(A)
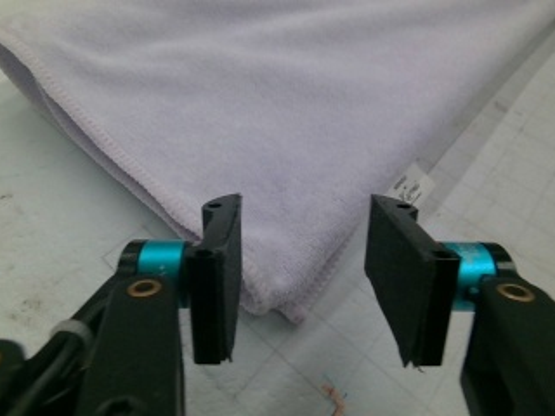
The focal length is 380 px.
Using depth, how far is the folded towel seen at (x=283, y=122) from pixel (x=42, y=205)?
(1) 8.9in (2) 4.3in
2
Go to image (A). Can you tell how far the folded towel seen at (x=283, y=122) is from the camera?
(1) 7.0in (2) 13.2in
1
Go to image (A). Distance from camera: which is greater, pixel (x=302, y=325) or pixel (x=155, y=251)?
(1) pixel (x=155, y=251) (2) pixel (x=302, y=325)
2
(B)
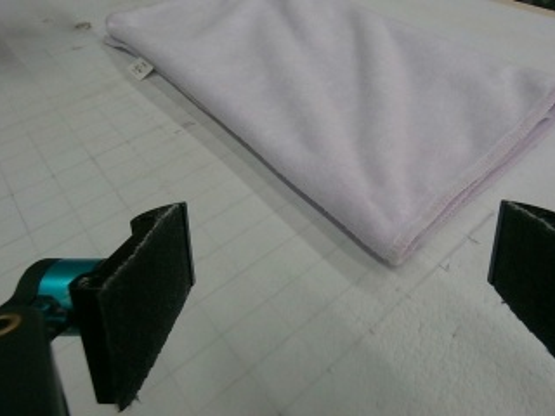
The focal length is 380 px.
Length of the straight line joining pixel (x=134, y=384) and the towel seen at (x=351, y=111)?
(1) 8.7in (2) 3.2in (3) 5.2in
1
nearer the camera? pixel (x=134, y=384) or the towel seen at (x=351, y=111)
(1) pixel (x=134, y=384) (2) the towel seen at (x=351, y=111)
1
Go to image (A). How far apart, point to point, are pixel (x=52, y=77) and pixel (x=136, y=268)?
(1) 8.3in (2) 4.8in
2
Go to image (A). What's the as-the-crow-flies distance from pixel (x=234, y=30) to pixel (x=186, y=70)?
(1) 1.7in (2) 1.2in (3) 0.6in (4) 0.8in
1
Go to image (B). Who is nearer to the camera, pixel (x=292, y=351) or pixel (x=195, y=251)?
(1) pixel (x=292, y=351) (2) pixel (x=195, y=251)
1
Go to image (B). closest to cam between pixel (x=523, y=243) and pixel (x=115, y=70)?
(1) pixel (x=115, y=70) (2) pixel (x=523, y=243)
2
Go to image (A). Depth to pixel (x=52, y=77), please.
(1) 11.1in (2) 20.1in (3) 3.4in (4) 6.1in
4
